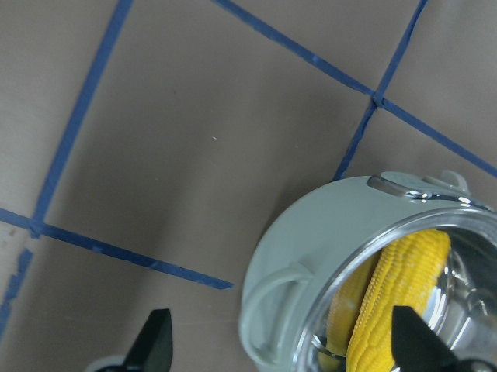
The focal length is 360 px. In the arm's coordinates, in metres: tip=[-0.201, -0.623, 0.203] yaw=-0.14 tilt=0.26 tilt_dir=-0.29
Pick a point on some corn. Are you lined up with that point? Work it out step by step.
Corn: pixel (409, 266)
Where the gripper would land: (210, 216)
Gap right in the image ≈ 0.161 m
Gap up in the image ≈ -0.036 m
Image right, in the arm's axes = (cos(yaw), sin(yaw)) = (cos(-0.14), sin(-0.14)) = (0.990, -0.140)
Image up, in the arm's axes = (-sin(yaw), cos(yaw)) = (0.140, 0.990)
Move = gap right × image right + gap up × image up = 0.161 × (0.990, -0.140) + (-0.036) × (0.140, 0.990) = (0.154, -0.058) m
Goal = tip + move = (-0.201, -0.623) + (0.154, -0.058) = (-0.047, -0.681) m
Length of the move = √(0.154² + (-0.058)²) = 0.165 m
Lined up (within 0.02 m)? 0.165 ≥ 0.02, so no
